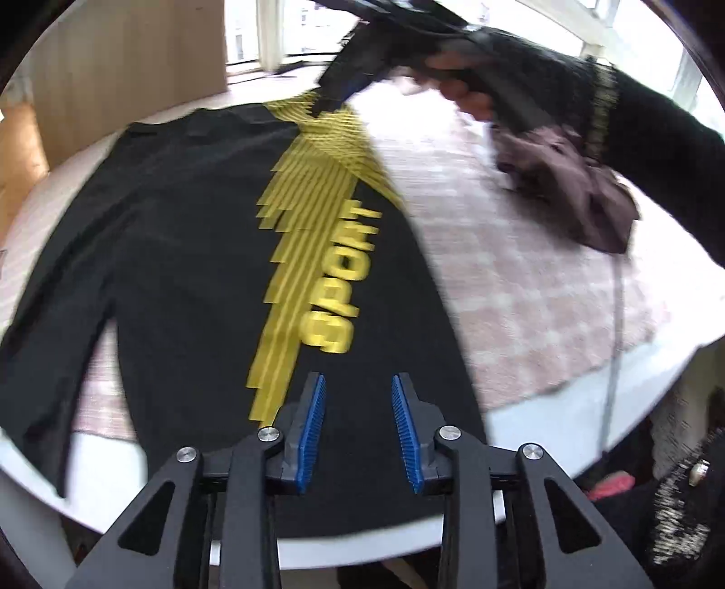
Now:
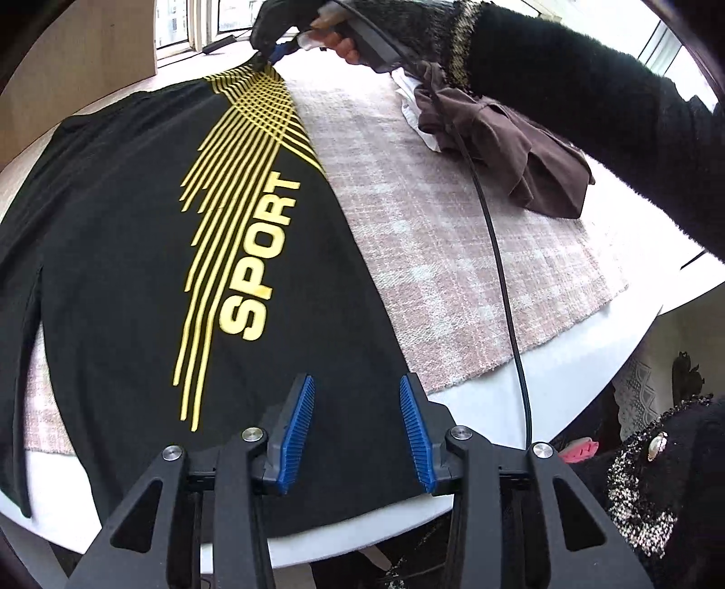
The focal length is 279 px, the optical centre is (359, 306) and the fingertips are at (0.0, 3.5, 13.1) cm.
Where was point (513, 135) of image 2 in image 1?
[571, 175]
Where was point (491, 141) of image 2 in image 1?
[553, 180]
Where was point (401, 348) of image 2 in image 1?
[483, 364]
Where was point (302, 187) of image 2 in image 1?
[384, 216]
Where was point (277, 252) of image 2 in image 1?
[363, 276]
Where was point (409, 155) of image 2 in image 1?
[484, 191]
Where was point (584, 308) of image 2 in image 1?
[633, 337]
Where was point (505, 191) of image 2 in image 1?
[564, 227]
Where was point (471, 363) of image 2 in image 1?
[541, 380]
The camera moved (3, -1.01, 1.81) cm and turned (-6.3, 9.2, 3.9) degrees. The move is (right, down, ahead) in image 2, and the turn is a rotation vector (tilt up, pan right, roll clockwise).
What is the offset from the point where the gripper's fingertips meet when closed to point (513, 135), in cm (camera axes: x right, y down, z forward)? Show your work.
Same point in image 1: (571, 175)
Lens distortion: too large to triangulate
Estimated depth ≈ 19.4 cm
Right of the camera ≈ 14.3 cm
Down from the camera ≈ -15.9 cm
Offset = (right, down, depth) - fingertips = (14.3, -15.9, 19.4) - (0.0, 3.5, 13.1) = (14.3, -19.4, 6.3) cm
Between the fingers? no
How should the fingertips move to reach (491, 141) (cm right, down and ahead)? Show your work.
Same point in image 1: (553, 180)
Lens distortion: too large to triangulate
Estimated depth ≈ 18.9 cm
Right of the camera ≈ 11.4 cm
Down from the camera ≈ -14.2 cm
Offset = (right, down, depth) - fingertips = (11.4, -14.2, 18.9) - (0.0, 3.5, 13.1) = (11.4, -17.7, 5.8) cm
Between the fingers? no
